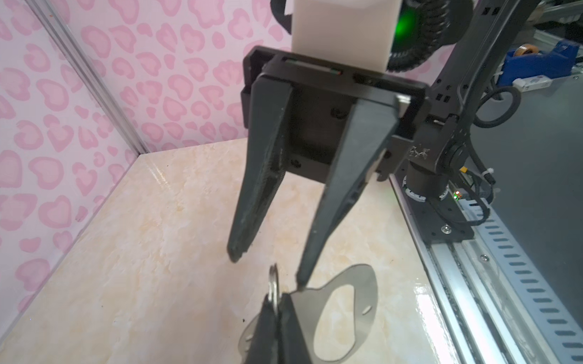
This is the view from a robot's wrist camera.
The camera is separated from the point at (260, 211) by 4.8 in.
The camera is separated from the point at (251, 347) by 2.7 in.
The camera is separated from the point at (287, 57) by 5.1 in.
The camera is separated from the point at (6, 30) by 17.6 in.
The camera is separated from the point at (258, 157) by 4.1 in.
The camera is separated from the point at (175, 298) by 15.6 in.
